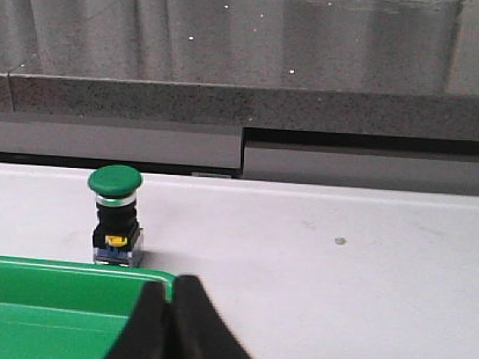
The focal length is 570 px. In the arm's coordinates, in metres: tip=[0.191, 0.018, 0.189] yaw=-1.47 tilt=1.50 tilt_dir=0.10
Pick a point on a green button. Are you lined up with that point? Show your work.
Green button: at (113, 182)
Where the gripper would land if it went straight down: below the picture
Gap right in the picture ≈ -0.040 m
Gap up in the picture ≈ 0.261 m
Picture right, in the arm's axes = (cos(yaw), sin(yaw)) = (cos(-1.47), sin(-1.47)) = (0.101, -0.995)
Picture up, in the arm's axes = (-sin(yaw), cos(yaw)) = (0.995, 0.101)
Move = gap right * picture right + gap up * picture up = -0.040 * (0.101, -0.995) + 0.261 * (0.995, 0.101) = (0.256, 0.066) m
Goal = tip + move = (0.191, 0.018) + (0.256, 0.066) = (0.447, 0.084) m
Distance to move = sqrt(0.256^2 + 0.066^2) = 0.264 m
Lined up (within 0.02 m)? 0.264 >= 0.02, so no
